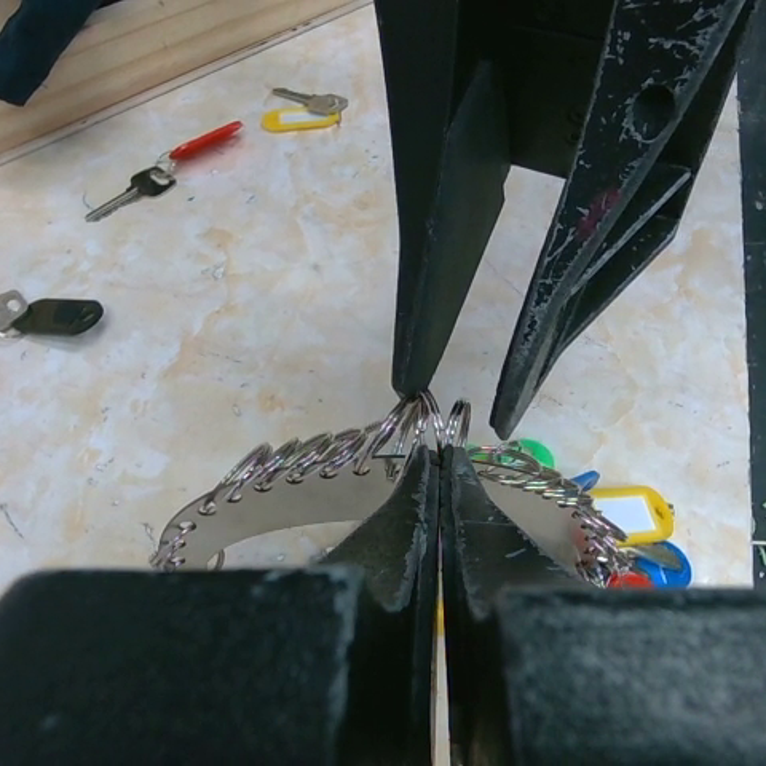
Q: If the image were rotated 180 degrees, which side of the small key at pixel <152, 182> would the yellow-tagged key at pixel <634, 509> be on, right or left?
A) left B) right
A: A) left
Q: Sweeping the gripper from the image's right edge toward its left edge, which object does it meet first, the small key at pixel <152, 182> or the yellow-tagged key at pixel <634, 509>?
A) the yellow-tagged key B) the small key
A: A) the yellow-tagged key
Q: To bring the camera into contact with one of the small key at pixel <152, 182> or the yellow-tagged key at pixel <634, 509>, which needs more travel?
A) the yellow-tagged key B) the small key
A: B) the small key
